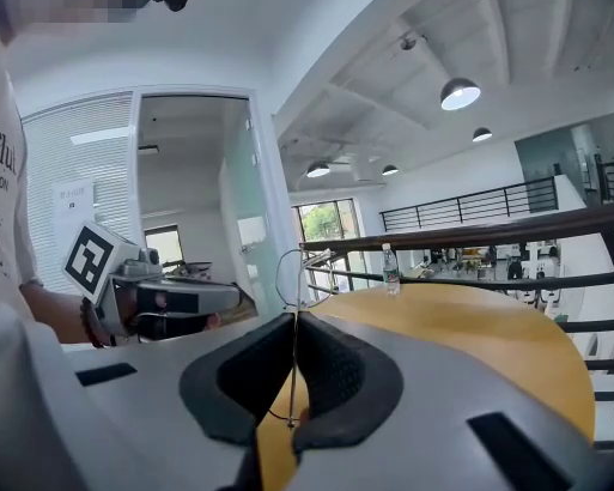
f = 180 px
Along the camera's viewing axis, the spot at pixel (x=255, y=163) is 1.33 m out.
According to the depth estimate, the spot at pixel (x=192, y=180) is 3.16 m from the camera.
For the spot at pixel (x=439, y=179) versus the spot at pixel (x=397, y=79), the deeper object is the spot at pixel (x=439, y=179).
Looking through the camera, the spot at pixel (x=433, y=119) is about 3.92 m away.
